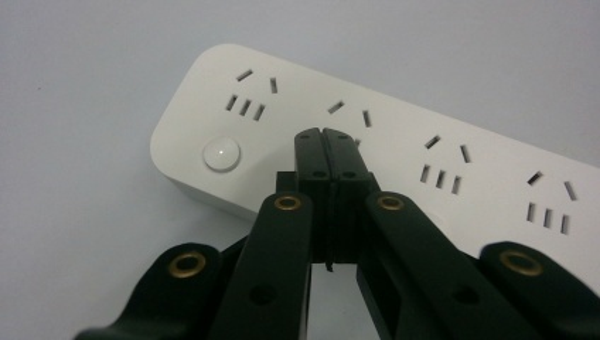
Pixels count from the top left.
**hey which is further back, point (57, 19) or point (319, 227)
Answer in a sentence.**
Ranking point (57, 19) and point (319, 227) by depth, the farther comes out as point (57, 19).

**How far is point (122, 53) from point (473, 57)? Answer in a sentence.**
The straight-line distance between point (122, 53) and point (473, 57) is 20.3 centimetres.

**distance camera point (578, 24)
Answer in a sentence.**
The distance from the camera to point (578, 24) is 18.4 centimetres.

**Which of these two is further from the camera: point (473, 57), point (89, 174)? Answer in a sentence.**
Between point (89, 174) and point (473, 57), the one that lies farther from the camera is point (473, 57).

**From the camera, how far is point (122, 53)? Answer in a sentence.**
Along the camera's viewing axis, point (122, 53) is 17.7 centimetres out.

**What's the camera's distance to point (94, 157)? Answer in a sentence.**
In camera coordinates, point (94, 157) has a depth of 15.6 centimetres.

